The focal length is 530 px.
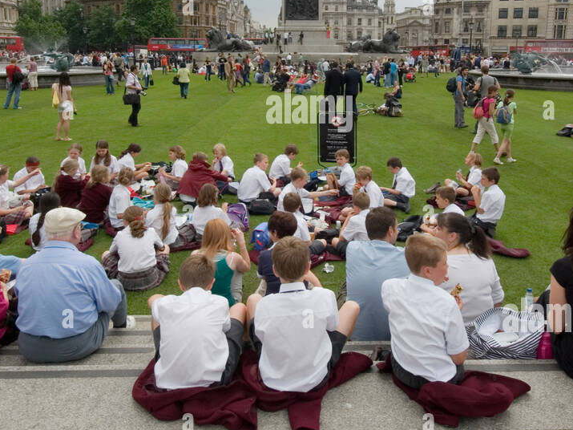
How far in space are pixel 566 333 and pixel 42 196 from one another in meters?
6.01

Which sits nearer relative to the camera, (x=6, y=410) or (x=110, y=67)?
(x=6, y=410)

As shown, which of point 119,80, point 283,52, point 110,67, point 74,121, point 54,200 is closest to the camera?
point 54,200

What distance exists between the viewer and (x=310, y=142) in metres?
15.9

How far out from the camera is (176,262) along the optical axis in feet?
26.6

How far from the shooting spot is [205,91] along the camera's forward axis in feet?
101

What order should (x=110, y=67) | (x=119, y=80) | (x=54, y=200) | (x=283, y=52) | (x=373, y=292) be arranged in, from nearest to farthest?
(x=373, y=292)
(x=54, y=200)
(x=110, y=67)
(x=119, y=80)
(x=283, y=52)

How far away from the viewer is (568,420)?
383cm

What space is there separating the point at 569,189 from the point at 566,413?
28.3 feet

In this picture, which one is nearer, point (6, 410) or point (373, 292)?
point (6, 410)

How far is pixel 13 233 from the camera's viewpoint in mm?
9228

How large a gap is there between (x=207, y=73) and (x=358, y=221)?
35.8m

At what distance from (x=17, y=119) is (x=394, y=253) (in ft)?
61.8

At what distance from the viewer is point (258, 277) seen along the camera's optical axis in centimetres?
746

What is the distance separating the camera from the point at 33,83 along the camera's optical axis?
30712 mm

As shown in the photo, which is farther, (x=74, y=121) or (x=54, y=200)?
(x=74, y=121)

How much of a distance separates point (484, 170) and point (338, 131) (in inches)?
182

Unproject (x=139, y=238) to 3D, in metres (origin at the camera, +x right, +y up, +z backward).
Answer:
(-1.91, -0.28, -7.10)

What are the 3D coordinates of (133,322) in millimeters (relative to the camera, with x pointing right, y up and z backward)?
(-1705, -1179, -6196)

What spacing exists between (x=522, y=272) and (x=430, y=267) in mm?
3949

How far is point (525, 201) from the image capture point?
1045 cm

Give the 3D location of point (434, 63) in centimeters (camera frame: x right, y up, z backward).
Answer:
(1485, 1510, -5073)

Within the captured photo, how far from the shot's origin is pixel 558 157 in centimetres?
1402
